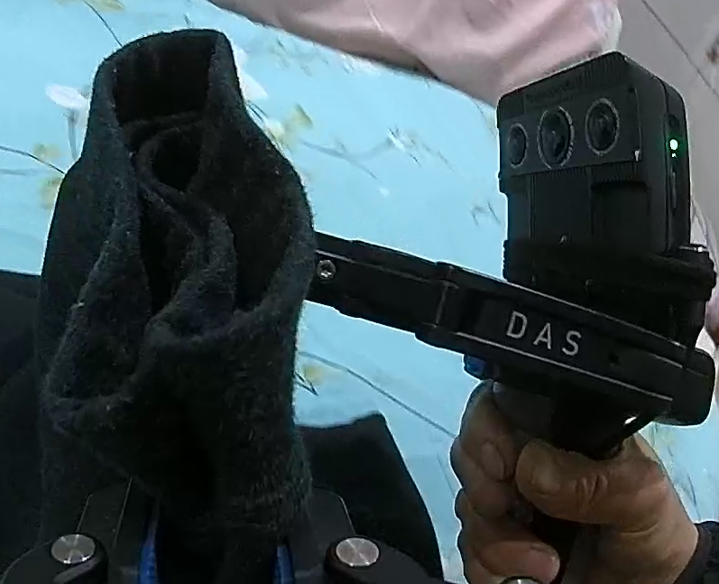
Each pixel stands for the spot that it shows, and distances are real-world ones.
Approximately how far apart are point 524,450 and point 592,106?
4.30 inches

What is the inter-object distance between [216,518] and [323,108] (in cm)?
52.1

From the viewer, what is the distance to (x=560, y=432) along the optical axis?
6.49 inches

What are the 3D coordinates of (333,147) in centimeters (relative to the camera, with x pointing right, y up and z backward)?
(-2.1, 13.6, -51.4)

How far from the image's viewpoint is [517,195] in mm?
203

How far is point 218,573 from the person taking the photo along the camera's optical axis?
0.087 metres

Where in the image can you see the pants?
(173, 273)

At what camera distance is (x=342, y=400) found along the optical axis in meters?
0.329

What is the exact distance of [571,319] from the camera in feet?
0.410

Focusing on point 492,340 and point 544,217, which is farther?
point 544,217

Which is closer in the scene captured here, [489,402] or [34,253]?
[489,402]

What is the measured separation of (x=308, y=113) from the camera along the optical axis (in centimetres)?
53.5

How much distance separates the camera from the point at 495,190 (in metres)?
0.651

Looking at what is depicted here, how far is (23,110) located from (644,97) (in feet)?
1.228

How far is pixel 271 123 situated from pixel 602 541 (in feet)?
1.442

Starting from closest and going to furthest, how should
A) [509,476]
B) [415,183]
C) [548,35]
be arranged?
[509,476], [415,183], [548,35]

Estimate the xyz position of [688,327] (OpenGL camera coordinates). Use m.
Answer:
(0.097, -0.009, -0.140)

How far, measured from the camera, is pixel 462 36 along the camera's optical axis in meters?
0.731
